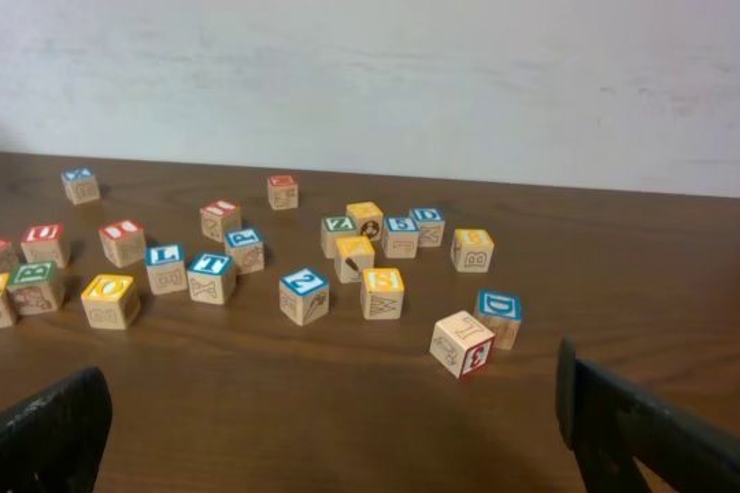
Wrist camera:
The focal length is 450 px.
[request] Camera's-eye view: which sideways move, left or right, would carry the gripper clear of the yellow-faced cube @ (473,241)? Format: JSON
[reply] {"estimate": "left"}
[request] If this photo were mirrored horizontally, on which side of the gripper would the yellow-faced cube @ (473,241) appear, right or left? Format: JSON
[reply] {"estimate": "left"}
